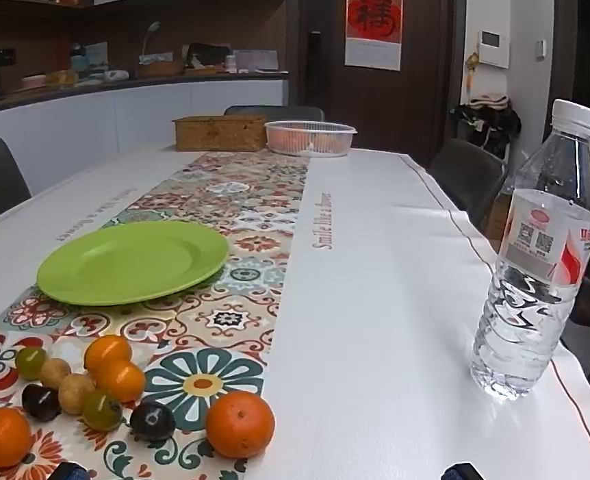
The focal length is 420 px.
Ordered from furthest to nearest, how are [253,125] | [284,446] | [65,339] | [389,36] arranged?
[389,36], [253,125], [65,339], [284,446]

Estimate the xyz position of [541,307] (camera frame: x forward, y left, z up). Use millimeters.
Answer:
(247, -166, -36)

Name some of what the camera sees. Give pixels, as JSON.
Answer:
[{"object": "water bottle", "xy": [536, 266]}]

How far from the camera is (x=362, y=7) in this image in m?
2.257

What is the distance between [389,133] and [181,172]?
1.861 meters

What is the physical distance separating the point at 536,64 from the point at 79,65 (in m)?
2.502

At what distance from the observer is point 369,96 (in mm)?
2446

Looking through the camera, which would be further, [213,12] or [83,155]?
[213,12]

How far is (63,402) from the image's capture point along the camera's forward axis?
0.233 m

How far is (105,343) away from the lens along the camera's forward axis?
0.916 feet

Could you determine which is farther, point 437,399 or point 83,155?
point 83,155

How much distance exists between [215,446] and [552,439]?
24.2 centimetres

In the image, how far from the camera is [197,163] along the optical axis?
1032 millimetres

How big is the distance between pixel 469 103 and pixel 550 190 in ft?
7.366

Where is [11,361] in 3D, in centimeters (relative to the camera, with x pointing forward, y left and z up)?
(29.1, 24.3, -9.2)

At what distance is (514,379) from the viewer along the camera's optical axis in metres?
0.274

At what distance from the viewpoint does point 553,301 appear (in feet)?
0.800

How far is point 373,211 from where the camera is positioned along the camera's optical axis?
0.700 meters
